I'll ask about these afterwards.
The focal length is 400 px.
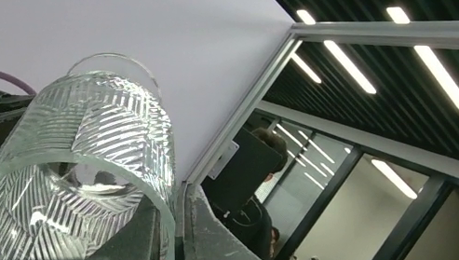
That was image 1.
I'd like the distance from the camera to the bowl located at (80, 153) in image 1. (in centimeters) 11.6 centimeters
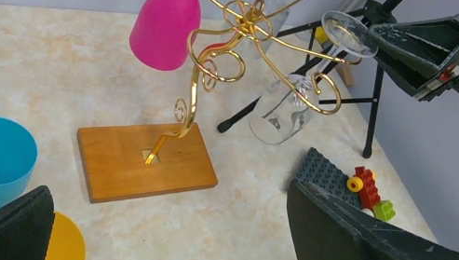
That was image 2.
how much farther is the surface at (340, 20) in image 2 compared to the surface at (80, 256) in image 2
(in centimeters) 9.6 centimeters
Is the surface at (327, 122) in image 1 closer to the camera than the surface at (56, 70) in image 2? No
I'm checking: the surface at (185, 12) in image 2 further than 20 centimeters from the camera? Yes
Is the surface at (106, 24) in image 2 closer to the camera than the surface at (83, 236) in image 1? No
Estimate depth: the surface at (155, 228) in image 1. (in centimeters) 9.8 centimeters
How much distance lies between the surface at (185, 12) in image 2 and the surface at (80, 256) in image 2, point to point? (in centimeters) 29.1 centimeters
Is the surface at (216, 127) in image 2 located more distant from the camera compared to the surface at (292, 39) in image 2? No
